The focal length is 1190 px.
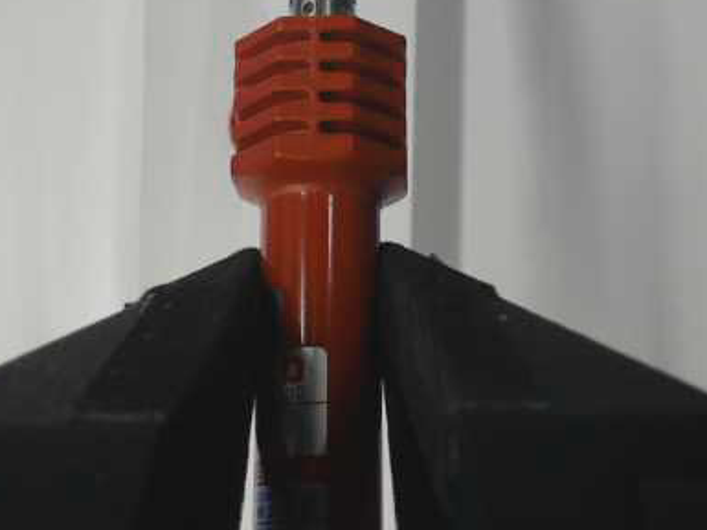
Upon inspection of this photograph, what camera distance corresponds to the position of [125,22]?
0.26 metres

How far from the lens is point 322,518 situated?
144mm

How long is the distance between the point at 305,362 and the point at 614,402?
0.220 ft

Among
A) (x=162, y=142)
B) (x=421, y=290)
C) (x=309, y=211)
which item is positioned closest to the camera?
(x=421, y=290)

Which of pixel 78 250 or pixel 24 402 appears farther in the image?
pixel 78 250

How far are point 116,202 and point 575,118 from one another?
105mm

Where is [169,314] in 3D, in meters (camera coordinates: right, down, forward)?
(-0.018, 0.005, 0.119)

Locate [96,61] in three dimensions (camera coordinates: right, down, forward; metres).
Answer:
(-0.057, -0.045, 0.260)

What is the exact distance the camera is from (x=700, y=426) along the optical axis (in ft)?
0.27

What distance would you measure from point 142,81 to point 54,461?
189mm

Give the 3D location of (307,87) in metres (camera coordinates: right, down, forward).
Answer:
(-0.006, -0.023, 0.152)

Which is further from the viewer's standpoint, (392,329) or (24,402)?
(392,329)

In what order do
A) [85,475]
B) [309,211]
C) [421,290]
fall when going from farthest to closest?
[309,211] → [421,290] → [85,475]

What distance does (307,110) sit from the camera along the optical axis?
0.498ft

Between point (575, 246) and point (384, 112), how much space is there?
0.12m

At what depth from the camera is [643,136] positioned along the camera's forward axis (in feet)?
0.90

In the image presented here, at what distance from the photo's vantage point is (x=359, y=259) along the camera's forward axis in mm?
153

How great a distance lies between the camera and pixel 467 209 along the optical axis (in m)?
0.27

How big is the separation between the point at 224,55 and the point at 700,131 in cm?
11.1

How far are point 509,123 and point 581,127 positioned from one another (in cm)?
1.7

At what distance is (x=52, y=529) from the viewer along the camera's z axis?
0.235 ft

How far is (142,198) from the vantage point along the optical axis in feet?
0.80

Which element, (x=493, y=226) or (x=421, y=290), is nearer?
(x=421, y=290)
